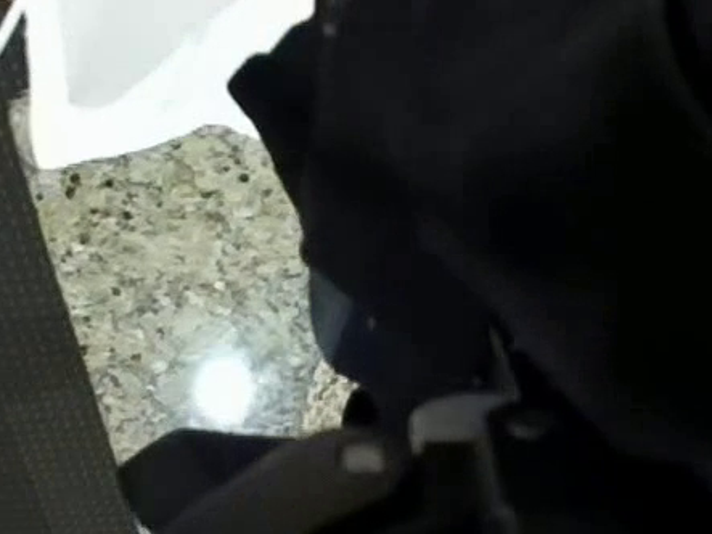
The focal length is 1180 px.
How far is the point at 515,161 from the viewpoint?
5.13 inches

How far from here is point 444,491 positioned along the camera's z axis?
0.392 ft

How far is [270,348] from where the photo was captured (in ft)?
2.647

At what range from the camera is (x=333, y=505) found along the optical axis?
11.5cm

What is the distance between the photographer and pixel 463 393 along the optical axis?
144mm

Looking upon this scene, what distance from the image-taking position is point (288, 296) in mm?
779
